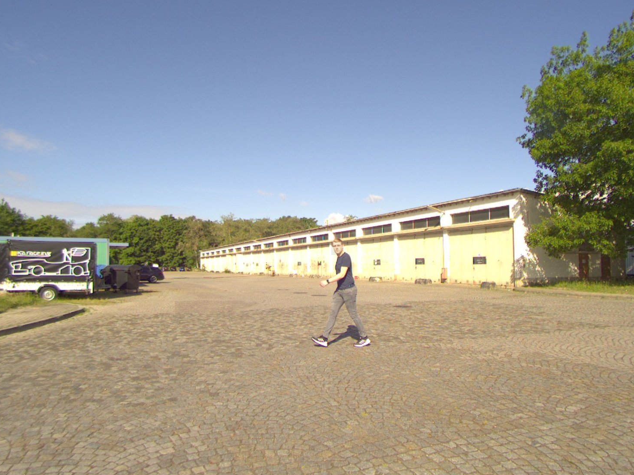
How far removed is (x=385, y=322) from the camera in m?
10.3

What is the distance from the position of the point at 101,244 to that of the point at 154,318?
16886 mm

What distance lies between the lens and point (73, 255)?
1675cm

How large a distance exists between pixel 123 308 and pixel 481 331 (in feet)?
34.4

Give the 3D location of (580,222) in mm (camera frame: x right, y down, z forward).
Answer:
(12465, -667, 20920)

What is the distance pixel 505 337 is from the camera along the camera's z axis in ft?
27.4

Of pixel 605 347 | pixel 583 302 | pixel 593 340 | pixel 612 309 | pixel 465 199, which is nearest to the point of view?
pixel 605 347

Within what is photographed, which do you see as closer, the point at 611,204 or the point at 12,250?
the point at 12,250

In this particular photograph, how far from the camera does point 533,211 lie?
26.5 meters

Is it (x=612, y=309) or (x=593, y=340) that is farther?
(x=612, y=309)

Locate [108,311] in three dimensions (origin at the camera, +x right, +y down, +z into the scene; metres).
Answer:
(-6.43, 2.20, 12.71)

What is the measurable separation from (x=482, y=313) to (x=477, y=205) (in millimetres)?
18046

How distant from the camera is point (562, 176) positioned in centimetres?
2165

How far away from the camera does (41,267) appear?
1630 centimetres

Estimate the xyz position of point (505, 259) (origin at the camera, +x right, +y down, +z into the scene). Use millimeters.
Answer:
(11563, 1307, 26898)

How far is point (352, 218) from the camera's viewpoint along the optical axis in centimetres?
4302

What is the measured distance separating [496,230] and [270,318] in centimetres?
2094

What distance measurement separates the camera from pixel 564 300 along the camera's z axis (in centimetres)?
1613

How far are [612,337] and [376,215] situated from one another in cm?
3095

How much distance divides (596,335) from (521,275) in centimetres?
1837

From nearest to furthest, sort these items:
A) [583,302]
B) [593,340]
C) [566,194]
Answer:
[593,340] → [583,302] → [566,194]

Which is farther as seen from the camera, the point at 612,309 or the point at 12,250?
the point at 12,250

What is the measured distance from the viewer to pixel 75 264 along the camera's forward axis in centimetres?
1679
